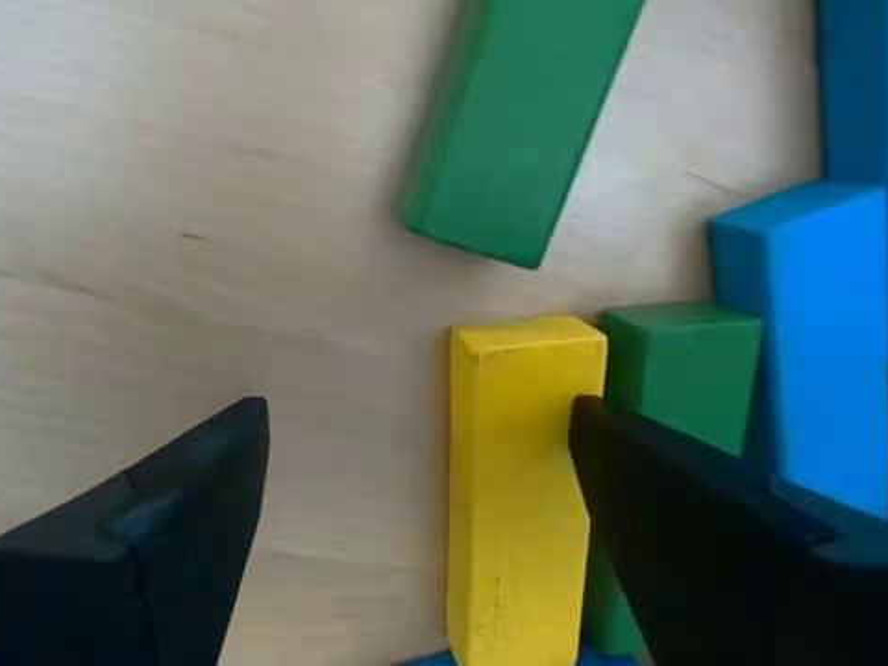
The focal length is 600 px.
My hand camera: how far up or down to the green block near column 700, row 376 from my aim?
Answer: Up: 0.009 m.
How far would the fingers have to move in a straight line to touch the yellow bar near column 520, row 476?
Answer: 0.022 m.
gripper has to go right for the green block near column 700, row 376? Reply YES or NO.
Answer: YES.
